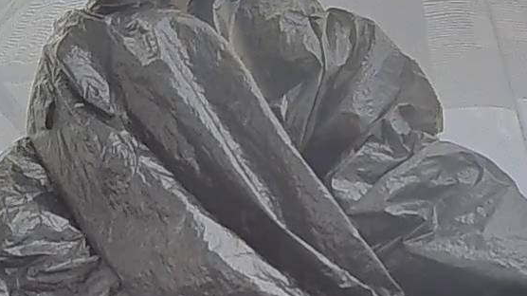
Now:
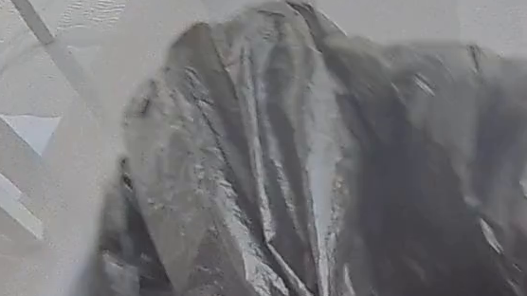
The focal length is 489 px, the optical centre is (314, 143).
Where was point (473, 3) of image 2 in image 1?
[412, 10]
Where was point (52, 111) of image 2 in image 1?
out of view
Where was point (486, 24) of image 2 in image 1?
[426, 31]
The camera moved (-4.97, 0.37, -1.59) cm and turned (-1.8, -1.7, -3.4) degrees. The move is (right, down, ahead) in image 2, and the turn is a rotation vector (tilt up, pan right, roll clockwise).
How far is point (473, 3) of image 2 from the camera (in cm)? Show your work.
Match in image 1: (412, 10)
Lens distortion: too large to triangulate
Depth by eye ≈ 54.7 cm
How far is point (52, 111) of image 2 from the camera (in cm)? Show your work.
Match in image 1: out of view, so can't triangulate
Depth by eye ≈ 58.0 cm
